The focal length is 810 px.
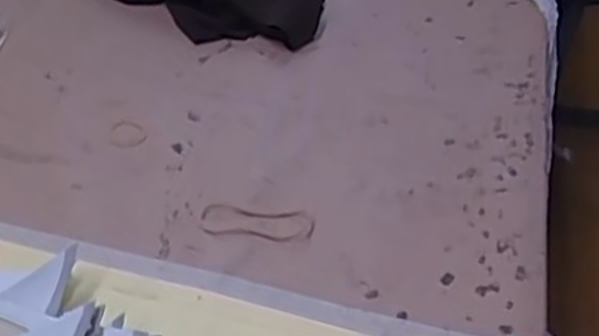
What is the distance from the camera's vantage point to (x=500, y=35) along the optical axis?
58.1 cm

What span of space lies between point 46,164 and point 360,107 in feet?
0.63

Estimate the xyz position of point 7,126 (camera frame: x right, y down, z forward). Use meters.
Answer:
(-0.172, -0.025, 0.468)

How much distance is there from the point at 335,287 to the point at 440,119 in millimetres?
148

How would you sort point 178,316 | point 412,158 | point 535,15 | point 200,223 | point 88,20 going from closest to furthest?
point 178,316, point 200,223, point 412,158, point 88,20, point 535,15

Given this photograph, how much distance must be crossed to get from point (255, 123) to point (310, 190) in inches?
2.67

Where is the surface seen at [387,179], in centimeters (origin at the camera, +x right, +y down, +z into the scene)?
(4.8, 0.6, 46.0)

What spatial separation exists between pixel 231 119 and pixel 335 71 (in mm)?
83

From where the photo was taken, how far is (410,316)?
15.88 inches

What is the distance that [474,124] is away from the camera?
509mm

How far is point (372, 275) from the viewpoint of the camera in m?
0.42

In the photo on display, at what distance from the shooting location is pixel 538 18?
600 millimetres

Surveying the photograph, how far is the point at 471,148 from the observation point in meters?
0.49

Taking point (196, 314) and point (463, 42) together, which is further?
point (463, 42)

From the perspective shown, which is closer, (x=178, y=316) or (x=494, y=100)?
(x=178, y=316)

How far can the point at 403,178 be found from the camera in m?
0.46

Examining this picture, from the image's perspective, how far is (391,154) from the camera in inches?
18.78

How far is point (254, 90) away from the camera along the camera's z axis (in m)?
0.51

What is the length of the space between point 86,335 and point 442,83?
0.968 ft

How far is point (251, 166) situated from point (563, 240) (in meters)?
1.16

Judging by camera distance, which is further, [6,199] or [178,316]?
[6,199]

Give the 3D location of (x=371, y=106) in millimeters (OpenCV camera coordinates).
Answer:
(44, -39, 508)

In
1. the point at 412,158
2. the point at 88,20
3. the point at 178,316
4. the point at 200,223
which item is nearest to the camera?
the point at 178,316
